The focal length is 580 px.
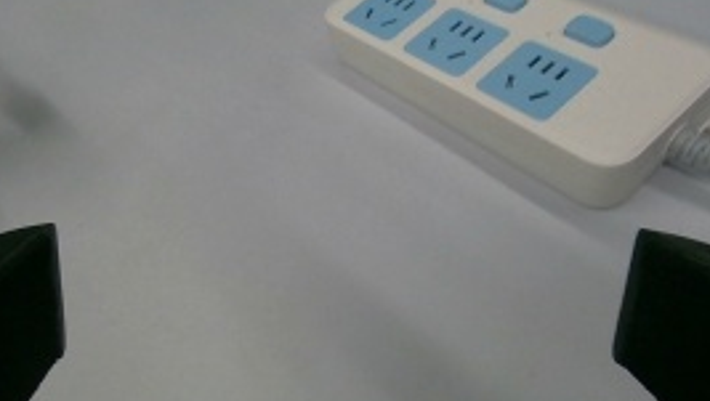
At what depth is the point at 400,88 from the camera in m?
0.282

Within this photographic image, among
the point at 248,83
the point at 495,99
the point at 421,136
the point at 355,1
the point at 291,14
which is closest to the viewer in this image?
the point at 495,99

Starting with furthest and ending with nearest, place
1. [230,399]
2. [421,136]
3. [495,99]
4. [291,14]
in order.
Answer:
1. [291,14]
2. [421,136]
3. [495,99]
4. [230,399]

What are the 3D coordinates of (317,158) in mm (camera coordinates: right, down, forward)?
(-19, -21, 280)

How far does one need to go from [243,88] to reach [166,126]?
49 millimetres

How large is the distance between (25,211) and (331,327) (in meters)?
0.196

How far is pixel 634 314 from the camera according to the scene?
96 mm

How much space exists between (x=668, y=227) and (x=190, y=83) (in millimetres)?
250

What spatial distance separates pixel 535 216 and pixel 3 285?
20.4cm

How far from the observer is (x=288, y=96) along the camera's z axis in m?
0.309

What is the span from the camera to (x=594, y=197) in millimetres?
230

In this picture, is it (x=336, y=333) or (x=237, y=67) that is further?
(x=237, y=67)

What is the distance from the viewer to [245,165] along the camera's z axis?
0.288m

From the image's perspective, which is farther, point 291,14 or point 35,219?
point 291,14

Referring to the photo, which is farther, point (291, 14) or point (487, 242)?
point (291, 14)

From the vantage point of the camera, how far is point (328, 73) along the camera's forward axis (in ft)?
1.027

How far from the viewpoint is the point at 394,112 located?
286 mm

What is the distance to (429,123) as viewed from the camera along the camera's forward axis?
0.910ft

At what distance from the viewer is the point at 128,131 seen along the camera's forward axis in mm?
323

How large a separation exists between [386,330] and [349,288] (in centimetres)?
2.4

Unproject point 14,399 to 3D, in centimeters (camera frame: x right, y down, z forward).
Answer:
(-4.7, 2.8, 7.5)

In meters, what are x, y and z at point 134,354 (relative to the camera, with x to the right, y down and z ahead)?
(-0.095, 0.067, 0.239)

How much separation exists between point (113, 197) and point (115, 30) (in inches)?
6.11
